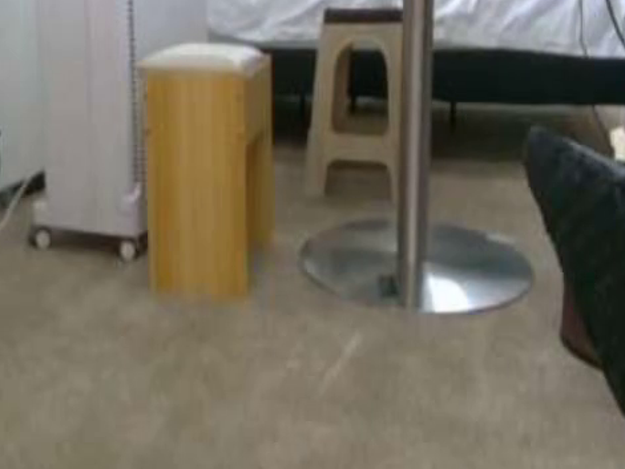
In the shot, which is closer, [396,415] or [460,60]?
[396,415]

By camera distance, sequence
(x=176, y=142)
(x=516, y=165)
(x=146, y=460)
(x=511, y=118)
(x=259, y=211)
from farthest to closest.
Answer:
1. (x=511, y=118)
2. (x=516, y=165)
3. (x=259, y=211)
4. (x=176, y=142)
5. (x=146, y=460)

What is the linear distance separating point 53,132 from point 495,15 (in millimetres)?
1704

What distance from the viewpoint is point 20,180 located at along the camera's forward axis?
215.7 cm

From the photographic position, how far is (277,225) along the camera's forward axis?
1993 mm

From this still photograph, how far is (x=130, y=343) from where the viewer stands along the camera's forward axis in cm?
133.5

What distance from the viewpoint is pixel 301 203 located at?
2.186 metres

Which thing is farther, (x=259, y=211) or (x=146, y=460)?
(x=259, y=211)

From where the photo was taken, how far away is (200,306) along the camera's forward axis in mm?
1500

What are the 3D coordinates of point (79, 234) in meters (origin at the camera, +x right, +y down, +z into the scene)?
(-0.698, 0.002, 1.860)

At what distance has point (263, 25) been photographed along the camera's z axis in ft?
9.192

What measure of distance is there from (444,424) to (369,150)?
3.831ft

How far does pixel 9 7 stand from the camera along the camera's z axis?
6.632 ft

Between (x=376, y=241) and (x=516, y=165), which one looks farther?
(x=516, y=165)

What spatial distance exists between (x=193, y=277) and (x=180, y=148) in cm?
23.8

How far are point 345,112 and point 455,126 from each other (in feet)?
3.068

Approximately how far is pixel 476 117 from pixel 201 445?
8.280 ft

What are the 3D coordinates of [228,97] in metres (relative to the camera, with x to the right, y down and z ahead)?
(-0.192, -0.232, 1.431)

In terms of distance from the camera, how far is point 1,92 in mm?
2023

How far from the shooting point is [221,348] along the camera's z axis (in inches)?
52.70

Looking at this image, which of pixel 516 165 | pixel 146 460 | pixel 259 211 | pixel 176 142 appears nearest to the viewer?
pixel 146 460

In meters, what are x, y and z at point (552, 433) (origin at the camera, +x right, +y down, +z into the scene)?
(0.385, 0.241, 1.155)

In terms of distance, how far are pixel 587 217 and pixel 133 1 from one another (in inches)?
63.15
